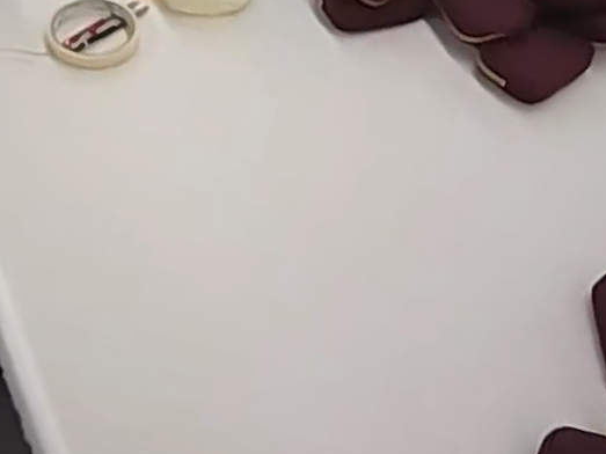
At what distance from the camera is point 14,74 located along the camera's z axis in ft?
2.509

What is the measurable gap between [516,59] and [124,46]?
0.398 metres

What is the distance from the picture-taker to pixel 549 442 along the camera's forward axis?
0.599 metres

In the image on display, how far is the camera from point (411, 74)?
0.842 m

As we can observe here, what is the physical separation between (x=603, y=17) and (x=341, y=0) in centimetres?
27.3

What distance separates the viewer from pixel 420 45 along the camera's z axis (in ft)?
2.802

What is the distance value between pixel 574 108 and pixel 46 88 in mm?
524

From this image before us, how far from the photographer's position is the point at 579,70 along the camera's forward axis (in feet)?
2.870

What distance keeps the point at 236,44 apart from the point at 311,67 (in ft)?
0.266

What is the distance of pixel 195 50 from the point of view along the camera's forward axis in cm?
84.1

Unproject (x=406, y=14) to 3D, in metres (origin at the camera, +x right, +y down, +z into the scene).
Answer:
(0.107, -0.221, 0.869)

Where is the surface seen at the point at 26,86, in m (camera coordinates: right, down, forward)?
(-0.259, -0.132, 0.760)

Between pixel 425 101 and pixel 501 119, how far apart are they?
7.7cm

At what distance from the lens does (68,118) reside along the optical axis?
76.2 cm

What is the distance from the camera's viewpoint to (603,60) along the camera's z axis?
2.951 ft

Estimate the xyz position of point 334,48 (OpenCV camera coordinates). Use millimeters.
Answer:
(32, -185, 859)

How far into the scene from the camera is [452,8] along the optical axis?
0.866 metres
